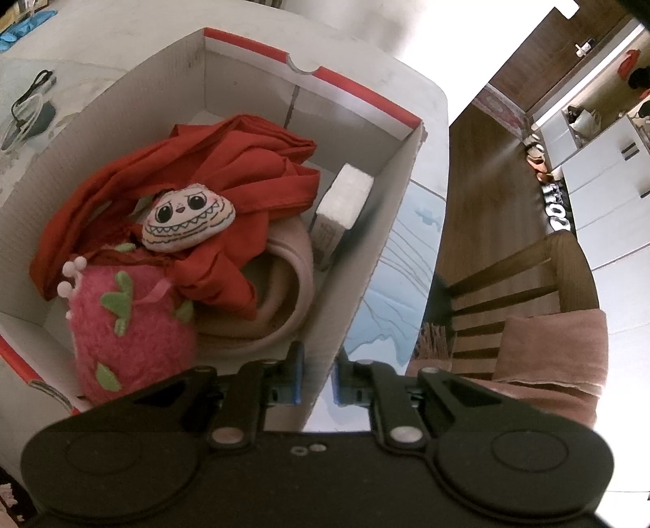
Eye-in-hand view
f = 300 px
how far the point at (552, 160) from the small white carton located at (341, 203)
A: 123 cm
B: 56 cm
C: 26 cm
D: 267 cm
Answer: D
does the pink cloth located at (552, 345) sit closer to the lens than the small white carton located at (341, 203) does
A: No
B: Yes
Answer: A
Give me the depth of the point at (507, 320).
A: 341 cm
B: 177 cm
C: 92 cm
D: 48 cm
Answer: D
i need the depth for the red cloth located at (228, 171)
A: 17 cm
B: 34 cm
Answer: A
